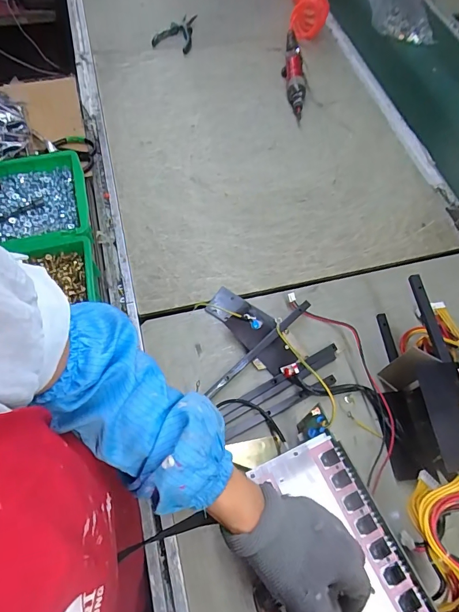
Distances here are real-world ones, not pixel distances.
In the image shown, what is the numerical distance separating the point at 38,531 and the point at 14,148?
67.0cm

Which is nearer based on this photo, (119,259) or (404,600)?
(404,600)

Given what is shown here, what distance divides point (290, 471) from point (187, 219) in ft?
1.535

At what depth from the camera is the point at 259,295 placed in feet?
2.128

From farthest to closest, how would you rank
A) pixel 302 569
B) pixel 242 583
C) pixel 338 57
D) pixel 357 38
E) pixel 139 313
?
pixel 357 38, pixel 338 57, pixel 139 313, pixel 242 583, pixel 302 569

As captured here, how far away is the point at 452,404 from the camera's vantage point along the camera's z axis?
1.483 feet

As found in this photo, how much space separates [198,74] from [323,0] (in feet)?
1.366

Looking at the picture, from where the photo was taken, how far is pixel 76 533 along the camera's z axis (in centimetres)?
22.4

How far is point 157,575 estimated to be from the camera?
18.32 inches

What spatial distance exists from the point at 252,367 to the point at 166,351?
135 millimetres

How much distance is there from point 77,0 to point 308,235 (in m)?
0.849

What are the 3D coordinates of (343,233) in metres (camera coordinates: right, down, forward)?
(0.210, -0.134, 0.712)

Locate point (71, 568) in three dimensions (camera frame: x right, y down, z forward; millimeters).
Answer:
(-86, 143, 211)

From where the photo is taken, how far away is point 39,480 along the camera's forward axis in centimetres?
20.2

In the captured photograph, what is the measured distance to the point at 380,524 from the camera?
392mm

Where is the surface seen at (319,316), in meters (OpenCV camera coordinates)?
(0.145, 0.017, 0.626)

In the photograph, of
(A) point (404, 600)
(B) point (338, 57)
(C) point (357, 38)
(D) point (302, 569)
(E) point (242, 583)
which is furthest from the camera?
(C) point (357, 38)

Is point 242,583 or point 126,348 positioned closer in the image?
point 126,348

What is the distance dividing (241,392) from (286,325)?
12.4 centimetres

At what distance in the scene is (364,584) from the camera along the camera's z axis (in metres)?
0.318

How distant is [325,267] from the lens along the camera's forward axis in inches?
26.71

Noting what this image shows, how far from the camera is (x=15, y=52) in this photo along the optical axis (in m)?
1.548
